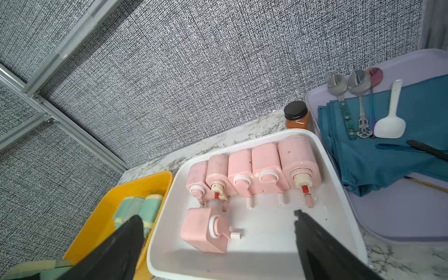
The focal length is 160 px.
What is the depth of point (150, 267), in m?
0.29
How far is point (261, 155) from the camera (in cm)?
32.0
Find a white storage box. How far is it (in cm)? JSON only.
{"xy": [262, 256], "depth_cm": 27.1}
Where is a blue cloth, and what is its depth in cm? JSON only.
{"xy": [369, 168], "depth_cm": 24.6}
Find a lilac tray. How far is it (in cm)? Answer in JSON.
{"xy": [402, 213], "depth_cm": 22.0}
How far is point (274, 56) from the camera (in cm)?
47.3
